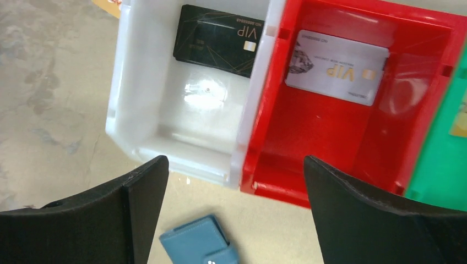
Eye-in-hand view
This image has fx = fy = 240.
The correct sideways move for the gripper to avoid the black card at pixel (218, 35) is to the right.
Since the pale VIP card at pixel (336, 66) won't move, the white bin at pixel (177, 101) must go to the right in the image to meet it.
the on-screen vertical direction for getting the black card at pixel (218, 35) to the white bin at pixel (177, 101) is down
